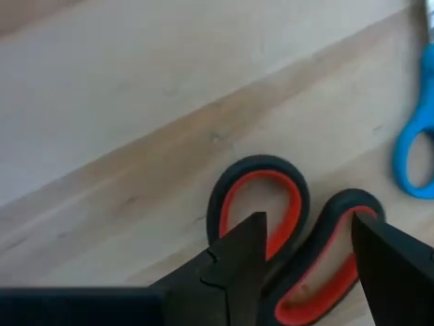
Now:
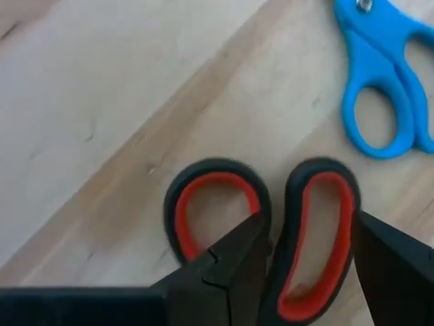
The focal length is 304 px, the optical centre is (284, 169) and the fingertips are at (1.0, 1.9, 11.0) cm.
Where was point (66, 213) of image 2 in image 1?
[123, 154]
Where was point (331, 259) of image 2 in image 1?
[340, 273]
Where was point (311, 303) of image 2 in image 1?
[308, 310]
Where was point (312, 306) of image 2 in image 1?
[309, 314]
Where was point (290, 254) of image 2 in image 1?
[311, 260]
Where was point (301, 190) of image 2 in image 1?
[338, 216]
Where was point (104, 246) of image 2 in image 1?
[145, 197]
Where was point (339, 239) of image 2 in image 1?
[350, 260]
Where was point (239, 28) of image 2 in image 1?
[339, 41]
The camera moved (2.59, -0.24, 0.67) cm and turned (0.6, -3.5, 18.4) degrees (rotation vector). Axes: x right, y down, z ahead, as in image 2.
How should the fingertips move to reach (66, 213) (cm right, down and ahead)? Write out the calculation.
Match in image 1: (123, 154)
Lens distortion: small
Corrected for the turn = (123, 154) rotated by (-0.6, 3.5, -18.4) degrees = (150, 205)
Shift in x = 150 - 66 = 84 px
Pixels from centre = 150 - 284 = -134 px
Depth = (focal length * move right - pixels from centre * move ahead) / shift = (304 * 2.59 - (-134) * 0.67) / 84 = (787.36 - (-89.78)) / 84 = 877.14 / 84 = 10.4 cm
Right of the camera = (x - centre x) * depth / focal length = (66 - 284) * 10.4 / 304 = -7.5 cm
Down from the camera = (y - centre y) * depth / focal length = (213 - 169) * 10.4 / 304 = 1.5 cm
Offset = (right, down, depth) - fingertips = (-7.5, 1.5, 10.4) - (1.0, 1.9, 11.0) = (-8.5, -0.4, -0.6) cm
Between the fingers? no
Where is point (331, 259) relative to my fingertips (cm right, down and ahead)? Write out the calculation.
Match in image 1: (340, 273)
Lens distortion: small
Corrected for the turn = (340, 273) rotated by (-0.6, 3.5, -18.4) degrees = (391, 252)
Shift in x = 391 - 331 = 60 px
Pixels from centre = 391 - 284 = 107 px
Depth = (focal length * move right - pixels from centre * move ahead) / shift = (304 * 2.59 - 107 * 0.67) / 60 = (787.36 - 71.69) / 60 = 715.67 / 60 = 11.9 cm
Right of the camera = (x - centre x) * depth / focal length = (331 - 284) * 11.9 / 304 = 1.8 cm
Down from the camera = (y - centre y) * depth / focal length = (259 - 169) * 11.9 / 304 = 3.5 cm
Offset = (right, down, depth) - fingertips = (1.8, 3.5, 11.9) - (1.0, 1.9, 11.0) = (0.8, 1.6, 0.9) cm
Between the fingers? no
